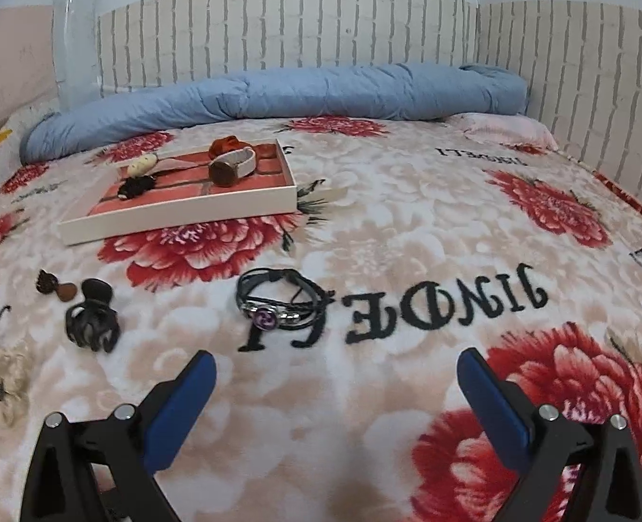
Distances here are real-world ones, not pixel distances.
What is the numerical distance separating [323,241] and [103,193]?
40.9 centimetres

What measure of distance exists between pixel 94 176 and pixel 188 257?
471mm

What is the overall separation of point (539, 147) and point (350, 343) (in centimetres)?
102.5

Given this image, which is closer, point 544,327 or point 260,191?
point 544,327

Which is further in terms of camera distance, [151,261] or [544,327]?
[151,261]

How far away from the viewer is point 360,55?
107.4 centimetres

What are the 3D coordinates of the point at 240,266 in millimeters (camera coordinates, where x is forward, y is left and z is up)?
(272, 76, -5)

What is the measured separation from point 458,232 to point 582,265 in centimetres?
18.6

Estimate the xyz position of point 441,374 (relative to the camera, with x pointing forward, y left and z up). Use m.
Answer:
(0.172, -0.079, -0.075)

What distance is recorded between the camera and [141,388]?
0.159 m

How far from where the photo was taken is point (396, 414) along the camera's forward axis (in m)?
0.151

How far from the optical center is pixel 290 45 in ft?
3.341

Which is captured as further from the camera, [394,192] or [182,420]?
[394,192]

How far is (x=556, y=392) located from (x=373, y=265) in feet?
0.640

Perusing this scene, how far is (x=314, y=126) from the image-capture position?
2.396 feet

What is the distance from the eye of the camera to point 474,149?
0.649 meters

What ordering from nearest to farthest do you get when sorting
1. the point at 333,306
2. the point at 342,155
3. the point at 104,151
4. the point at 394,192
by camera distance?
the point at 333,306 → the point at 394,192 → the point at 342,155 → the point at 104,151

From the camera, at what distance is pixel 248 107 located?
31.00 inches

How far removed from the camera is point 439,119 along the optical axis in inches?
34.35

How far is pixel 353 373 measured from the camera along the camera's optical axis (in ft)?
0.589

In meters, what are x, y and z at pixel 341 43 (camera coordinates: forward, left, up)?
(1.033, -0.078, 0.961)

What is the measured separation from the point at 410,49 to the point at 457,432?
146.7 centimetres

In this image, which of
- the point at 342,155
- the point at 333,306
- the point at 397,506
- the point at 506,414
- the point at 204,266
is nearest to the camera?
the point at 506,414
